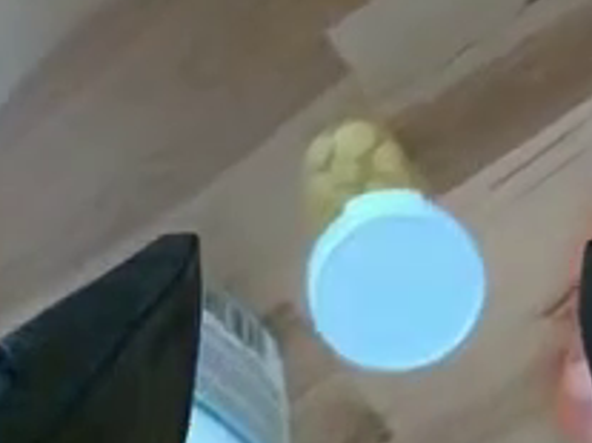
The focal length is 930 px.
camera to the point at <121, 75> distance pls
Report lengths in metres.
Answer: 0.187
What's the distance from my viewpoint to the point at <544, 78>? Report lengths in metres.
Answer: 0.189
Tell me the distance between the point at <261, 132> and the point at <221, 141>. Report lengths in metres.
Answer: 0.008
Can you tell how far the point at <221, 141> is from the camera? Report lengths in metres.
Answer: 0.192
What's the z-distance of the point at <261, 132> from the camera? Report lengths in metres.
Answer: 0.192
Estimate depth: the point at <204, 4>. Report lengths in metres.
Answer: 0.182
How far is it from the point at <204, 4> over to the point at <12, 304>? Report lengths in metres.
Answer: 0.077
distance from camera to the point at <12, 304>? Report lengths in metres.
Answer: 0.203
